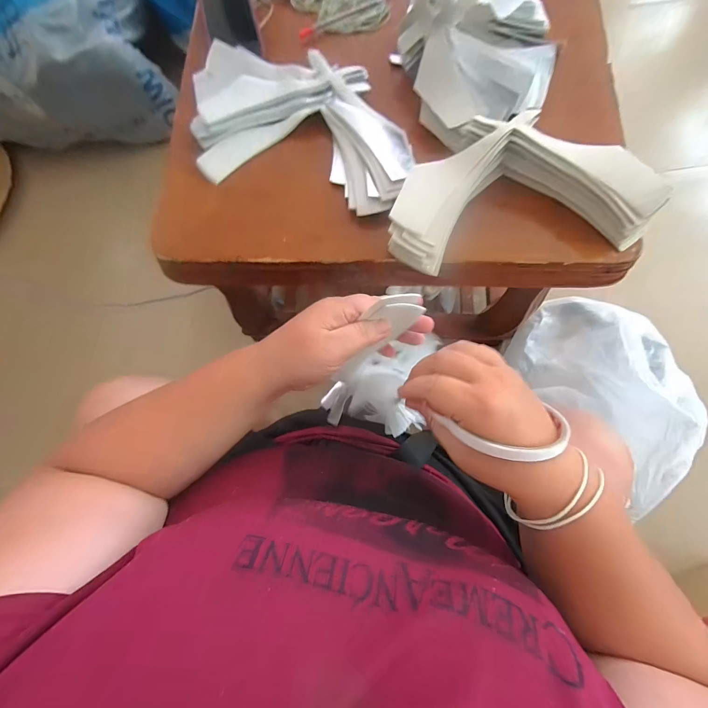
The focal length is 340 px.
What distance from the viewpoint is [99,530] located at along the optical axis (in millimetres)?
211

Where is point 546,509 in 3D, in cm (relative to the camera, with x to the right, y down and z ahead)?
(12.9, 10.4, 22.7)

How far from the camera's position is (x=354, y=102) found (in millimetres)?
449

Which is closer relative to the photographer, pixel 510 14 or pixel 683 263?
pixel 510 14

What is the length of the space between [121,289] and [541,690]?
1487 mm

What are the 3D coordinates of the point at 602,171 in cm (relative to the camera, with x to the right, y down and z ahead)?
(28.7, -21.0, 39.0)

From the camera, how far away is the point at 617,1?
1356 millimetres

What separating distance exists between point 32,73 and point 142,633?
1156 millimetres

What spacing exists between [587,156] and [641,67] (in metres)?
1.649

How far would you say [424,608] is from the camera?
0.609 feet

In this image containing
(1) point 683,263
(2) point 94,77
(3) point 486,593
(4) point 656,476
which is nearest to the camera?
(3) point 486,593

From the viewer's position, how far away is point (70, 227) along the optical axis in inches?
43.32

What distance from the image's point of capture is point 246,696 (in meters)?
0.143

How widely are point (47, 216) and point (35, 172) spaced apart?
0.122 metres

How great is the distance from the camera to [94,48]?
0.792 metres

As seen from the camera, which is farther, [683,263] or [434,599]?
[683,263]

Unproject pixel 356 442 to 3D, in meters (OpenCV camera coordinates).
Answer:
(0.002, 0.099, 0.376)

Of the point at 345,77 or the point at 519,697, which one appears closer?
the point at 519,697

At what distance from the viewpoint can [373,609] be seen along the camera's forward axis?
0.182m

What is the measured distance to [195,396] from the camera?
277 millimetres

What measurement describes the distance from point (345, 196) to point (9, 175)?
1.200m

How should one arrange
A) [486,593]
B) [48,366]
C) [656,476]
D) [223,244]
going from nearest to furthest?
[486,593] → [223,244] → [656,476] → [48,366]

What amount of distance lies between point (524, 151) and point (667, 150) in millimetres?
1134
